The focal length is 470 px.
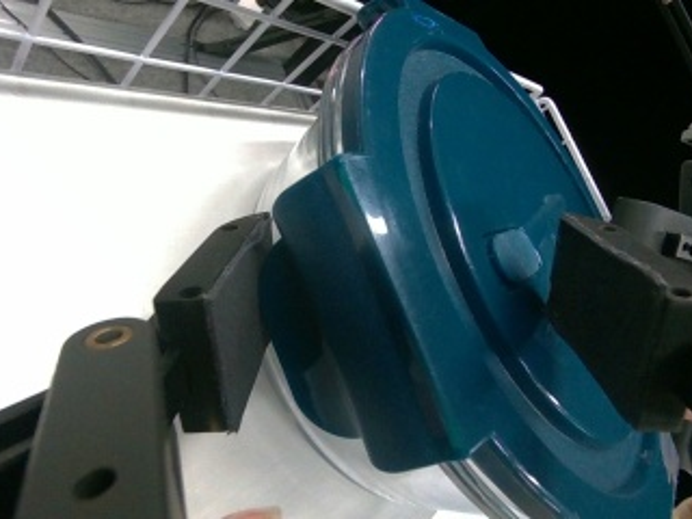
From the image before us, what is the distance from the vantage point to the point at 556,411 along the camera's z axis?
11.3 cm

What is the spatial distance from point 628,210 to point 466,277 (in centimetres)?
8.9

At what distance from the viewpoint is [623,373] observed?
3.19 inches

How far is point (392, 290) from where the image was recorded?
0.085 metres

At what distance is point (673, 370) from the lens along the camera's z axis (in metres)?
0.075

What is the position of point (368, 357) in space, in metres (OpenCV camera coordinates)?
(0.004, 0.019, 0.090)

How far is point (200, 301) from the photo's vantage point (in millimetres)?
76

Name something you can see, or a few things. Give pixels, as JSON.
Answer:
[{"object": "container", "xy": [466, 249]}]

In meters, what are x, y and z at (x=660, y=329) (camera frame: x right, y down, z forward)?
(0.052, 0.012, 0.074)

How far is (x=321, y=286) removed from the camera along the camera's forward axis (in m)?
0.093

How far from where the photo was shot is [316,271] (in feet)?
0.307

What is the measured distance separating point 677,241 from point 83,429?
0.573 ft

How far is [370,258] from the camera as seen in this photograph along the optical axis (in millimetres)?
86
